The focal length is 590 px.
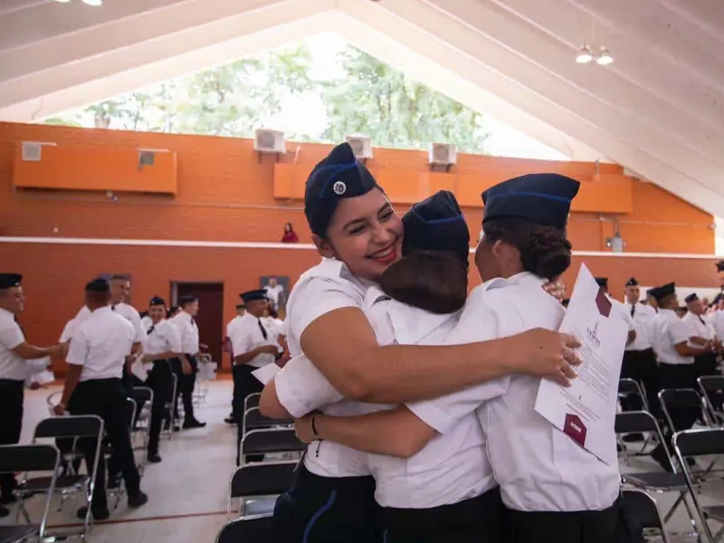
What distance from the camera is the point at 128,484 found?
4897 mm

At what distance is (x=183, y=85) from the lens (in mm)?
20353

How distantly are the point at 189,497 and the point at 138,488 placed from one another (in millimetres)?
423

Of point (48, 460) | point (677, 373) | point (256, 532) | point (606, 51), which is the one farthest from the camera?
point (606, 51)

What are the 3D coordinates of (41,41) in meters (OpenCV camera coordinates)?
(-5.67, -4.10, 11.00)

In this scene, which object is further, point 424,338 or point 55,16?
point 55,16

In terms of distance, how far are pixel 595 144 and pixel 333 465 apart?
17122 millimetres

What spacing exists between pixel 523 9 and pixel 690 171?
7.57 metres

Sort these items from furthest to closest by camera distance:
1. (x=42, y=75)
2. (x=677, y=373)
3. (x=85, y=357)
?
(x=42, y=75), (x=677, y=373), (x=85, y=357)

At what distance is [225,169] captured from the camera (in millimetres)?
16403

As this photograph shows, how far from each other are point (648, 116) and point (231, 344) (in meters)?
10.4

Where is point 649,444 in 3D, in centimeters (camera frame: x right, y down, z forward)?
(333, 201, 654)

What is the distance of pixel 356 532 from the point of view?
1228 millimetres

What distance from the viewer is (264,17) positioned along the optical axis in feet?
50.1

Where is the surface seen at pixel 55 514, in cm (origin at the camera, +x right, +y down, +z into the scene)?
(-234, 187, 475)

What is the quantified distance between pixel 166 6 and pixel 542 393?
1312 cm

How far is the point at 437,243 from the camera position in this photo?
1304 mm

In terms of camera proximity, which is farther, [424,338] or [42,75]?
[42,75]

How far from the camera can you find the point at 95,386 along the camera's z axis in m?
4.85

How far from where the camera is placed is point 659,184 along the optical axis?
17.6 metres

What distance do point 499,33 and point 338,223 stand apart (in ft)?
41.1

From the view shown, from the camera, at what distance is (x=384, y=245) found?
130 cm

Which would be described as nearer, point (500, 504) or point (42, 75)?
point (500, 504)
